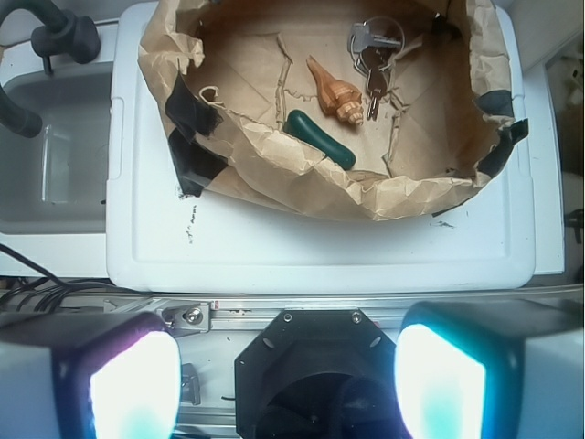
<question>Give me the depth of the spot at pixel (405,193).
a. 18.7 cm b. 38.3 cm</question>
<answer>a</answer>
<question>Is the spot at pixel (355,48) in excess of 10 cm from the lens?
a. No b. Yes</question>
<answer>b</answer>
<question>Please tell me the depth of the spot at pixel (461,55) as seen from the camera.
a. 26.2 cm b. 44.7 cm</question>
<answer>a</answer>
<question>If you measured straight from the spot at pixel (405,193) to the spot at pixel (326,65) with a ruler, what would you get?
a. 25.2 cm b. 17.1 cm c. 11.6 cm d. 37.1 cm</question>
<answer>b</answer>
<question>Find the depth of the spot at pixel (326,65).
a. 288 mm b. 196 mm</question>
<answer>a</answer>
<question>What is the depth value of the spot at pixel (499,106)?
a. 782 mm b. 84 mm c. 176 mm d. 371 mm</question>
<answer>c</answer>
